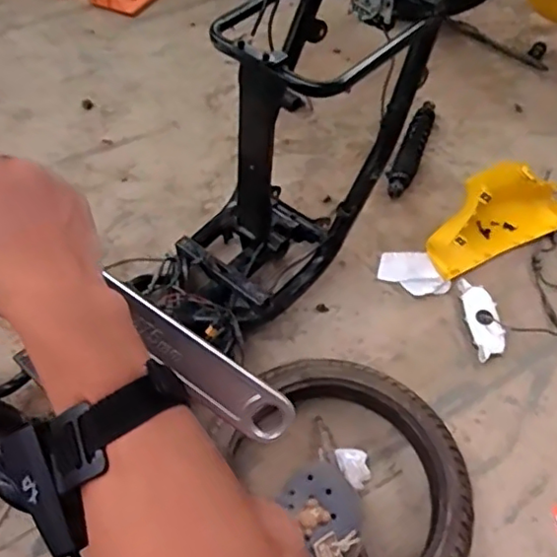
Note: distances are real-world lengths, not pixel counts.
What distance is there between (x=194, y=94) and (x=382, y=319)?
67.9cm

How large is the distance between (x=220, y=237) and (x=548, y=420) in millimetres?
605

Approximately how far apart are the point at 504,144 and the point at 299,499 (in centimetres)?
92.1

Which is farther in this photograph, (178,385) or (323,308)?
(323,308)

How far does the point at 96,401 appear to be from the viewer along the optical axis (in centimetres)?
29.7

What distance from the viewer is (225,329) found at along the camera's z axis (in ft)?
3.047

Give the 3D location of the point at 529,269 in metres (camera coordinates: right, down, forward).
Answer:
(0.445, -0.015, 1.096)

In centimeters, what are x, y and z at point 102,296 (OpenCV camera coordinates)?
(-9.5, 1.0, 33.0)

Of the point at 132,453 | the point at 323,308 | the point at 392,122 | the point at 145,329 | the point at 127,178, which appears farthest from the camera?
the point at 127,178

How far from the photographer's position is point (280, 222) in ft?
3.285

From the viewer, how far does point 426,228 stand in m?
1.182

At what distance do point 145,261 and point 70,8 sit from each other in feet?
2.353

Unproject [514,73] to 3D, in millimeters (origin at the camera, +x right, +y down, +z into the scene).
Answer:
(549, -478, 1445)

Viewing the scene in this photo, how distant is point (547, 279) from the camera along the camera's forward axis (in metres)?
1.088

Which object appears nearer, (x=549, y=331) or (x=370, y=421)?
(x=370, y=421)

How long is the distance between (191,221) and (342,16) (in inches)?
27.08

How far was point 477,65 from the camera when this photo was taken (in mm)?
1457

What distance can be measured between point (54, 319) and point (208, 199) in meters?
0.859

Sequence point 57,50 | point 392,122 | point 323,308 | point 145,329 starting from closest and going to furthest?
point 145,329 < point 392,122 < point 323,308 < point 57,50

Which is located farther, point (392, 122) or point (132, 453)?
point (392, 122)

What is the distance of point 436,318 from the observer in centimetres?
103.1

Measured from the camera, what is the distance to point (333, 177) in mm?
1225

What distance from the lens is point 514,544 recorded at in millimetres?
831
